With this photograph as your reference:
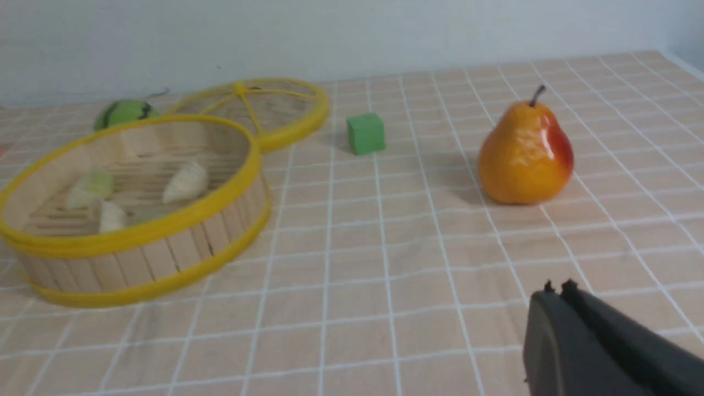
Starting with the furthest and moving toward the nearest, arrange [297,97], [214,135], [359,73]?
1. [359,73]
2. [297,97]
3. [214,135]

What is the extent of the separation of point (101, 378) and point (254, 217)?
0.17 meters

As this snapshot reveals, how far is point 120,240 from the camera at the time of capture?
368 mm

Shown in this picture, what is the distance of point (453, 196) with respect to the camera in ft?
1.57

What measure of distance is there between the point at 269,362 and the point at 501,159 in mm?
245

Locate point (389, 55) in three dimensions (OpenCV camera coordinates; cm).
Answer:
(4.1, -23.1, 76.1)

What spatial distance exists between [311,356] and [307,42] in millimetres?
548

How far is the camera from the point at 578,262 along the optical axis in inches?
15.07

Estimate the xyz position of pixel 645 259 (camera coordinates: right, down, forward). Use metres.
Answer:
(0.213, 0.039, 0.377)

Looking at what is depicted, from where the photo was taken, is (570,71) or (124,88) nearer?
(570,71)

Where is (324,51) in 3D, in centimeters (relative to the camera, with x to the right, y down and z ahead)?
(-5.8, -23.8, 76.1)

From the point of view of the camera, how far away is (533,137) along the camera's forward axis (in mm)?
408

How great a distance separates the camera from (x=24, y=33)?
761mm

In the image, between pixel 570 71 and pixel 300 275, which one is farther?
pixel 570 71

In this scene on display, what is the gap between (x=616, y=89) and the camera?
63.3 centimetres

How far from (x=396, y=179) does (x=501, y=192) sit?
119 millimetres

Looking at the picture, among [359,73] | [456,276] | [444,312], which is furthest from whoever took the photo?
[359,73]

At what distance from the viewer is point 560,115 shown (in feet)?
1.94

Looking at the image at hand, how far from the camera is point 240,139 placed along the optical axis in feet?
1.65

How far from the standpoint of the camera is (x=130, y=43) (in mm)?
765

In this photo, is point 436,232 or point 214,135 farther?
point 214,135

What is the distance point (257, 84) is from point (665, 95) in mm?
522

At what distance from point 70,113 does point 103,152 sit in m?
0.31
